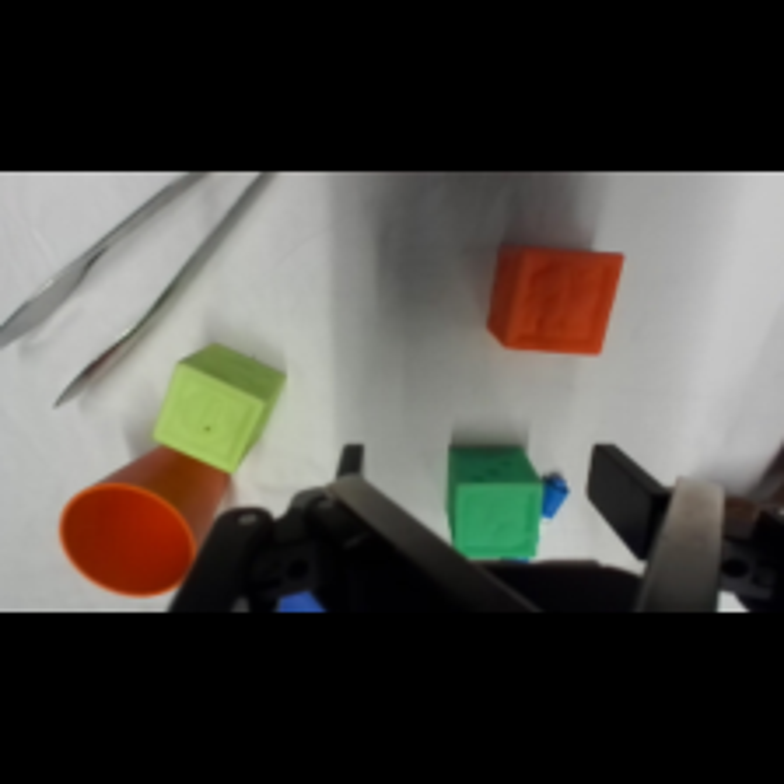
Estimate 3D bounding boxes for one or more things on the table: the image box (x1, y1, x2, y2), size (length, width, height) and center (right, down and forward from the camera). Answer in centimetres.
red cube: [490, 245, 623, 357]; [5.8, 5.4, 5.2]; [9.0, -5.5, 25.1] cm
green cube: [154, 346, 287, 472]; [6.1, 5.8, 4.9]; [-10.6, 0.8, 27.5] cm

